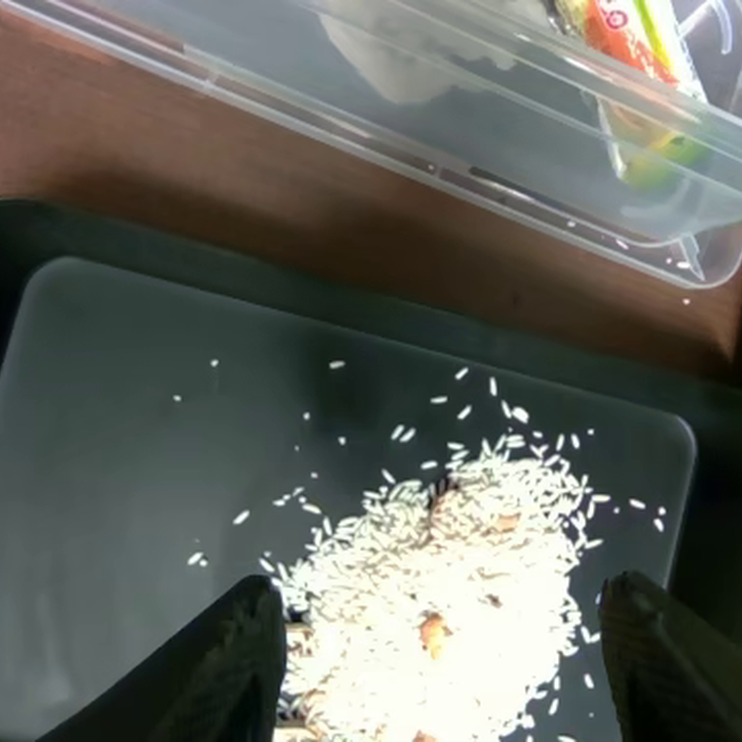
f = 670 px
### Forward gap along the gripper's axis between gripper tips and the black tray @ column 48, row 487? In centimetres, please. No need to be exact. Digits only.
11

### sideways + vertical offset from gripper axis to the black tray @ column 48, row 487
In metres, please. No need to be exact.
left by 0.13, then down by 0.06

